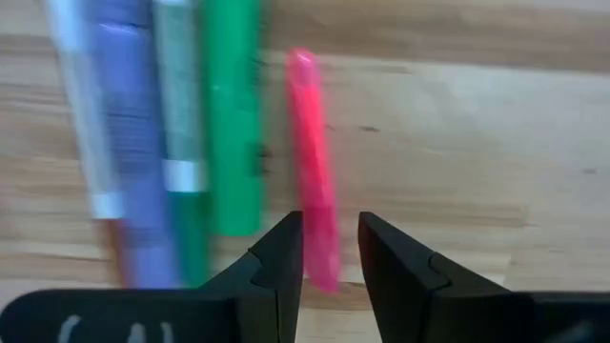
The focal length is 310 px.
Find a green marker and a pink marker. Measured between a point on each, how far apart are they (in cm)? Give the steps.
Green marker: at (183, 156), depth ≈ 11.3 cm
Pink marker: at (316, 190), depth ≈ 11.7 cm
Gap across the image ≈ 5.1 cm
Depth gap = 11.7 − 11.3 = 0.4 cm
Straight-line distance = √(gap across the image² + depth gap²) = √(5.1² + 0.4²) = 5.1 cm
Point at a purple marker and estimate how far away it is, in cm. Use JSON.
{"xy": [121, 36], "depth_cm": 10.3}
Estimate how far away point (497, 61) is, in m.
0.102
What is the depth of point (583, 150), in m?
0.110
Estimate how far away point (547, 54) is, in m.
0.100
